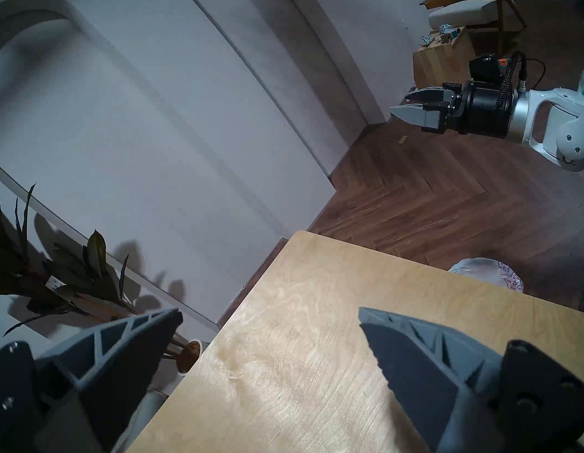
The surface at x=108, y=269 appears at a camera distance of 1200 millimetres.
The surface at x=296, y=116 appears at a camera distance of 1919 millimetres.
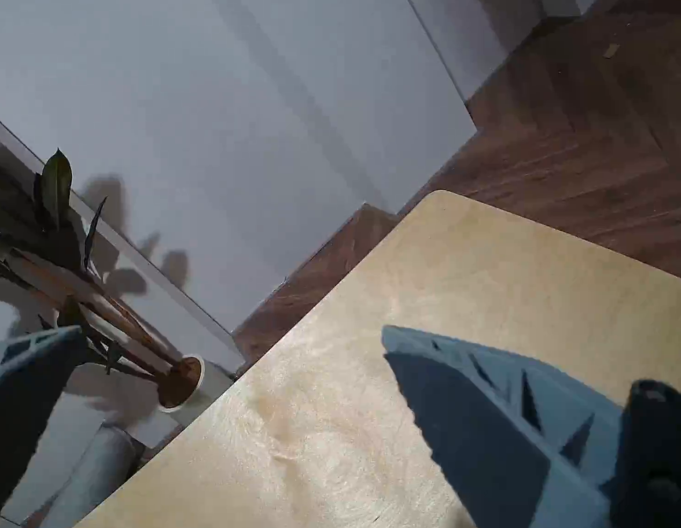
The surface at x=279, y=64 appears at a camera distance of 1456 millimetres.
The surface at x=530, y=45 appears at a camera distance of 1999 millimetres.
